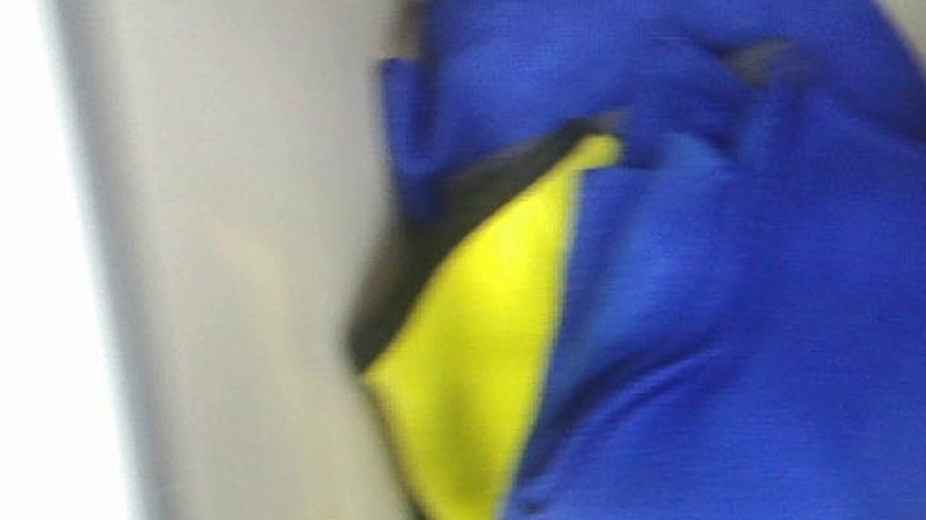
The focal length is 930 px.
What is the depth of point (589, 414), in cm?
23.2
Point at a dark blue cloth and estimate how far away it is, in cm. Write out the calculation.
Position in the image: (539, 36)
Opposite edges: (387, 97), (883, 17)
Span in pixels = √((883 − 387)² + (97 − 17)²) = 502 px
Real span ≈ 17.1 cm
Depth = focal length × real span ÷ span in pixels = 930 × 17.1 ÷ 502 = 31.7 cm
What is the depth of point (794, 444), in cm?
22.8
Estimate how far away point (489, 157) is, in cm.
29.5
